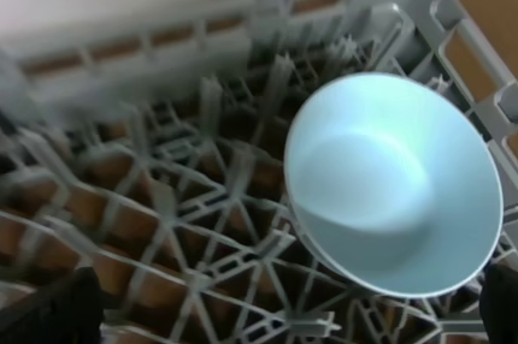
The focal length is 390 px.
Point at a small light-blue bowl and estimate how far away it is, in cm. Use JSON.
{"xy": [394, 178], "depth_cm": 23.7}
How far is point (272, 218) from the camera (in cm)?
30.6
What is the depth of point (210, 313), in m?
0.270
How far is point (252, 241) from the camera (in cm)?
29.7
